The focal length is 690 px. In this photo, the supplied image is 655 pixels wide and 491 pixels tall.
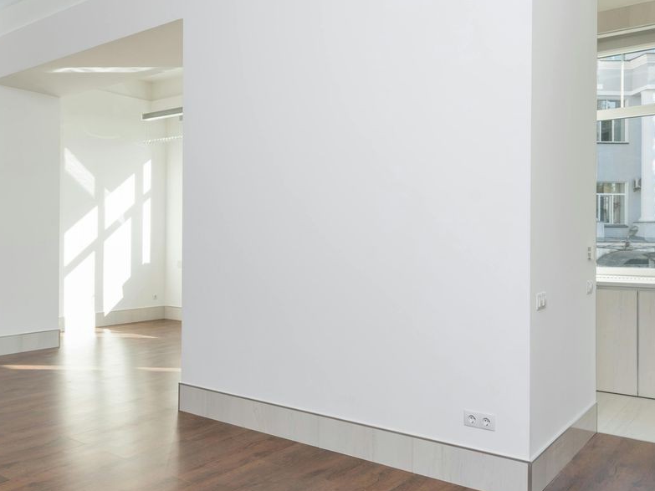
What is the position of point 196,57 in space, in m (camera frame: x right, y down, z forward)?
(-0.86, -1.21, 4.29)

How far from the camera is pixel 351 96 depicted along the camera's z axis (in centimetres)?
362

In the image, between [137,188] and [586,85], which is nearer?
[586,85]

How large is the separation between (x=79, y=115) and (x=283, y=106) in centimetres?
510

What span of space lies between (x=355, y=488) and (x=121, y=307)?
624 centimetres

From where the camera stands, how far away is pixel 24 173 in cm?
637

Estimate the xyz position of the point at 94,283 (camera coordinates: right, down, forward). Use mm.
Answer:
(-2965, 464, 8301)

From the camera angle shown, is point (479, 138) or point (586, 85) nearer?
point (479, 138)

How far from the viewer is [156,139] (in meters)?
9.05

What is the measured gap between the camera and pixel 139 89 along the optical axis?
29.5 feet

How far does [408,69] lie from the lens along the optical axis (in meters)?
3.42

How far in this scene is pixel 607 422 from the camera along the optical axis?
14.9 feet

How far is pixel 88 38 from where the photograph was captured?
5.01m

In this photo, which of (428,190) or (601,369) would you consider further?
(601,369)

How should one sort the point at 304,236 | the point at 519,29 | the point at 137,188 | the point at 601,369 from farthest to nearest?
the point at 137,188 → the point at 601,369 → the point at 304,236 → the point at 519,29

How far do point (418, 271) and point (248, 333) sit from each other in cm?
118

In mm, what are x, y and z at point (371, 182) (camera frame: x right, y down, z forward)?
(196, -323, 3549)

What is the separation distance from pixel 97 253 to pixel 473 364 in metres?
6.26

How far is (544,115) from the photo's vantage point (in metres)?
3.26

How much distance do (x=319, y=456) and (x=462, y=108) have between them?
1.87 metres

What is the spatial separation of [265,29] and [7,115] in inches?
138

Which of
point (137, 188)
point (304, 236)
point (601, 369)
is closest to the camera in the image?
point (304, 236)

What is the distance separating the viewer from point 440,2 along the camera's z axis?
3319 millimetres
